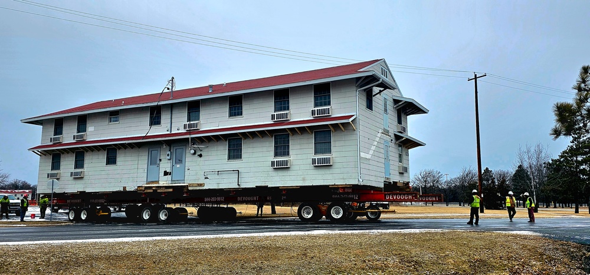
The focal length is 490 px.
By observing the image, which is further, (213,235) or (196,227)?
(196,227)

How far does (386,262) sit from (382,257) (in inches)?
12.8

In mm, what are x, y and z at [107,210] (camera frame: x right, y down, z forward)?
(-11437, 4453, 30109)

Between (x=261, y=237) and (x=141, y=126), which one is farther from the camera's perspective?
(x=141, y=126)

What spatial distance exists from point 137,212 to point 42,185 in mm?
8514

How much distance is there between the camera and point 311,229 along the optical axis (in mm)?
17938

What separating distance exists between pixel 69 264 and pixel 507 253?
9.94 metres

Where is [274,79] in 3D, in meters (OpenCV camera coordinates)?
(-1.21, -3.47, 29.38)

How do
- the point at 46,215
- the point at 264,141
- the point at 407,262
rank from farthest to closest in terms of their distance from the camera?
the point at 46,215 → the point at 264,141 → the point at 407,262

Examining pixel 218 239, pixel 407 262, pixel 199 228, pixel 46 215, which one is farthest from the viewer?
pixel 46 215

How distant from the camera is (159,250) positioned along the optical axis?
11195mm

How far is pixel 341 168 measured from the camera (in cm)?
2323

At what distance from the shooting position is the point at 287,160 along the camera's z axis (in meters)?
24.5

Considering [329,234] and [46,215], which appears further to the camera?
[46,215]

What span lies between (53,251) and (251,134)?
15313mm

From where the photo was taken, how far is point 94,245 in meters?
12.1

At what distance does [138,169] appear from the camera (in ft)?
95.8

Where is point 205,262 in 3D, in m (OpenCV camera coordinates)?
(-1.83, 2.56, 10.13)

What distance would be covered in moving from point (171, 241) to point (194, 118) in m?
16.0

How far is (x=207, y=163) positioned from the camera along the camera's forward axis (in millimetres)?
27094

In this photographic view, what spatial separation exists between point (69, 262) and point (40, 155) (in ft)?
87.1

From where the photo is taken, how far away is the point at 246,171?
25750 mm

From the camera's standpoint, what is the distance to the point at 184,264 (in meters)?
9.97
